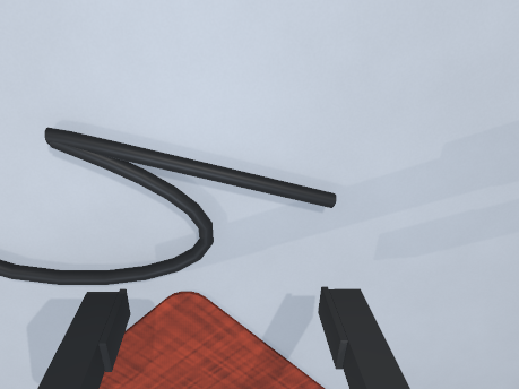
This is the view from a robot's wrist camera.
To point right at point (210, 10), I need to shift 0.4 cm to the left and 9.8 cm up.
Measured from the fingertips, point (336, 284) is 5.5 cm away.
For alignment with point (431, 346), the direction of travel is right.
Point (431, 346) is at a depth of 17.7 cm.
Moving straight along its axis, the tool tip reaches the level of point (210, 10) after 1.9 cm.
Measured in the wrist cam image, point (431, 346)'s vertical distance from the end effector's aim line is 5.4 cm down.
